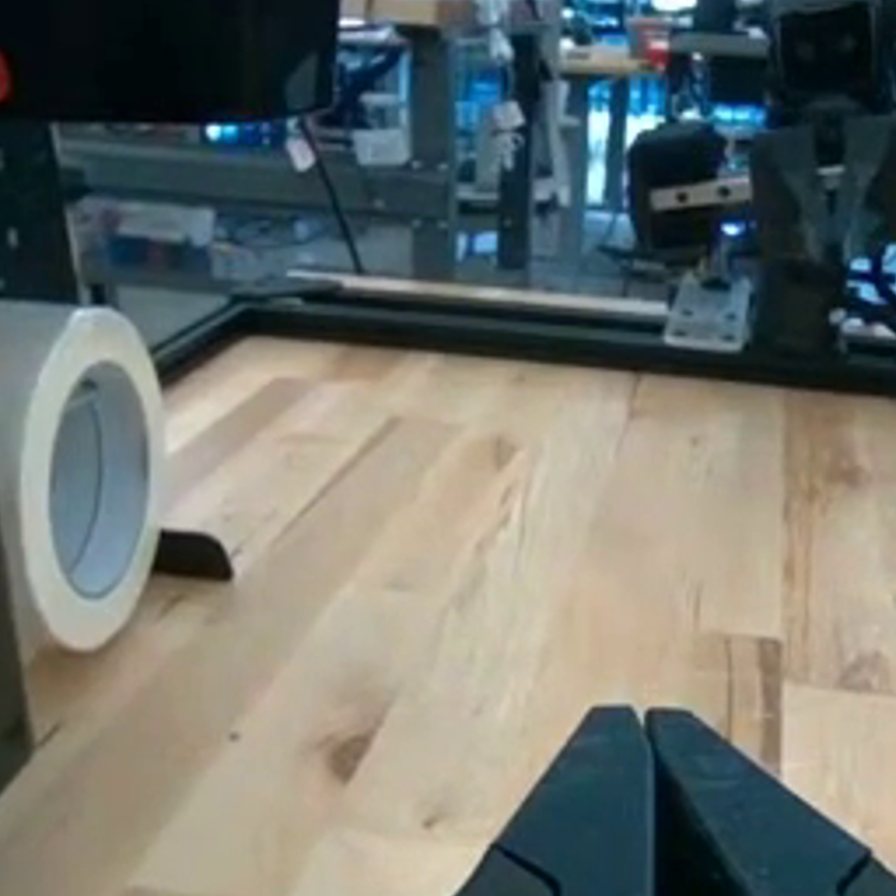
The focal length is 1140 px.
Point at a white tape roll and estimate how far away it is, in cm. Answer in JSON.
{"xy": [68, 376], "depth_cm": 35.3}
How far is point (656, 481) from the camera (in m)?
0.578
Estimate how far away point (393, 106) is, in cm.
219.2
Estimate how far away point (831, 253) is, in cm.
49.7
